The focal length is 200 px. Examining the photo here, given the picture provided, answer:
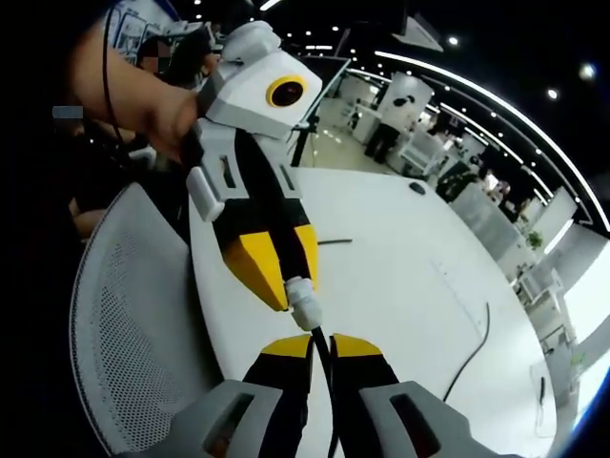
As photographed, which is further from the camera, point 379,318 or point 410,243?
point 410,243

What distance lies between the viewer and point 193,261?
11.88 inches

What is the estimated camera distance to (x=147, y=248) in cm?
20.4

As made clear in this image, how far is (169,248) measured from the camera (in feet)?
0.86

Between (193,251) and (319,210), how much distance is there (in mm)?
314

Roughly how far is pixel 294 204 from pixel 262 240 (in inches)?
1.62

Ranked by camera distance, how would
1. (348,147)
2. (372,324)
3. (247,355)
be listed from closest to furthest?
(247,355) < (372,324) < (348,147)

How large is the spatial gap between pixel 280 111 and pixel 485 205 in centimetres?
119.9

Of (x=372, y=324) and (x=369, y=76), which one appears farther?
(x=369, y=76)

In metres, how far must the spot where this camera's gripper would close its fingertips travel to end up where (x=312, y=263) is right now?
0.04

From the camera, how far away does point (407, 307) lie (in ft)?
1.25

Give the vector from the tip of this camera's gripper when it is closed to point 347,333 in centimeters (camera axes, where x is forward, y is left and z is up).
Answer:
(17.9, -5.2, -9.9)

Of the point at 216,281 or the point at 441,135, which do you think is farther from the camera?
the point at 441,135

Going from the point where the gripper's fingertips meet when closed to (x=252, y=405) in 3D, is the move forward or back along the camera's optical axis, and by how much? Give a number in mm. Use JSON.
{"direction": "back", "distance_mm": 82}

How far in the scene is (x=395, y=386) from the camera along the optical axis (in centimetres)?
5.0

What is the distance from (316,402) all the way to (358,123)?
173.05 inches

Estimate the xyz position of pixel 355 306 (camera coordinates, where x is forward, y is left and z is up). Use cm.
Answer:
(34.7, -7.7, -12.8)

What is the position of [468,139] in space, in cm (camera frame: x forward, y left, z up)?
(386.7, -428.3, 268.5)

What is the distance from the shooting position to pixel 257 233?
107 millimetres

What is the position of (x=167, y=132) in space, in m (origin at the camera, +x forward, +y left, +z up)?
(0.107, 0.111, 0.079)

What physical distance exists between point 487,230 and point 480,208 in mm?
129

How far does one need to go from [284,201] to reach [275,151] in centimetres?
4.7

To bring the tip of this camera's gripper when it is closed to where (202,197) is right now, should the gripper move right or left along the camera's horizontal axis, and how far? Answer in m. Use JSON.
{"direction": "left", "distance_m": 0.064}

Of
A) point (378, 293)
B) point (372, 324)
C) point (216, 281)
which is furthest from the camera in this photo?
point (378, 293)

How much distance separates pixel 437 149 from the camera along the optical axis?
2178 mm

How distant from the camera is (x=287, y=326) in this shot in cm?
28.4

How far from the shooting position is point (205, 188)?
9.5cm
